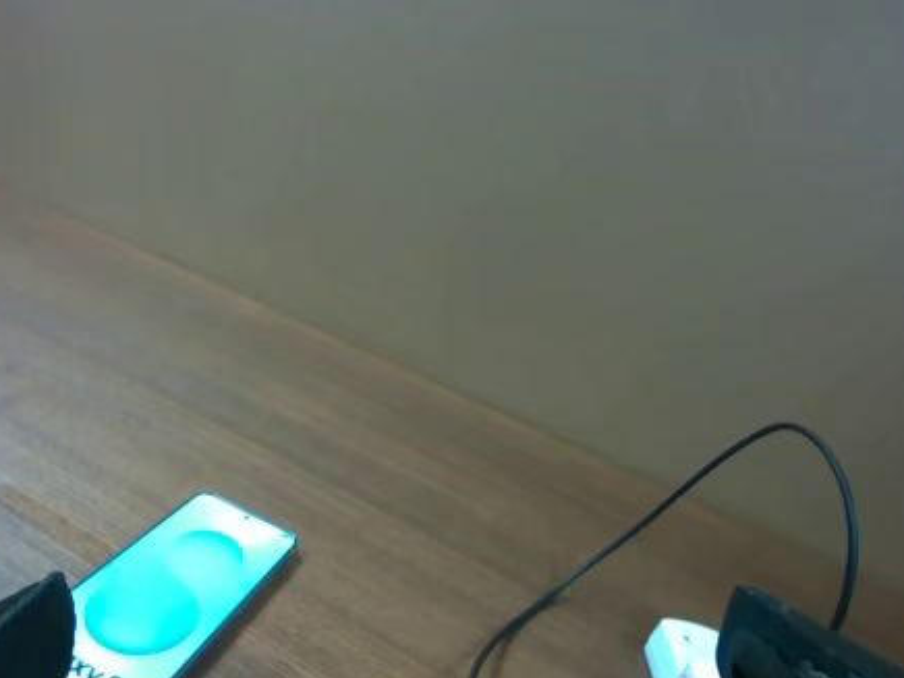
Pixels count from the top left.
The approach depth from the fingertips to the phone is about 17.1 cm.
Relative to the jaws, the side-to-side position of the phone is 11.2 cm left.
